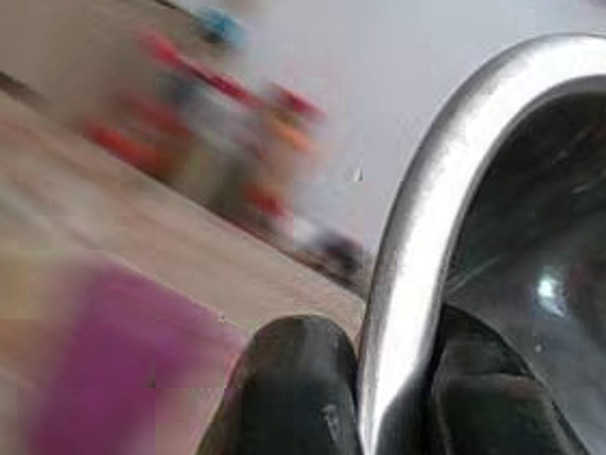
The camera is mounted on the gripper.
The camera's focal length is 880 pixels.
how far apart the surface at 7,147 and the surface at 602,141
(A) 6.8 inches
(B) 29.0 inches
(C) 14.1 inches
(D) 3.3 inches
(B)
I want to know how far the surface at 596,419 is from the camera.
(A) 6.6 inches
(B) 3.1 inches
(A)
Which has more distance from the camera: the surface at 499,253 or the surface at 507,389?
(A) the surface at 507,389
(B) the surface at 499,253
(B)
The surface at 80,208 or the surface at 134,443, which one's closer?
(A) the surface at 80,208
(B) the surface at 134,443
(B)
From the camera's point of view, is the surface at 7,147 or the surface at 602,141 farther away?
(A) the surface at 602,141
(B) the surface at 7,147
(B)
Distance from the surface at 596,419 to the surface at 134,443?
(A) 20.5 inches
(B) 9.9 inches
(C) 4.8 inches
(B)
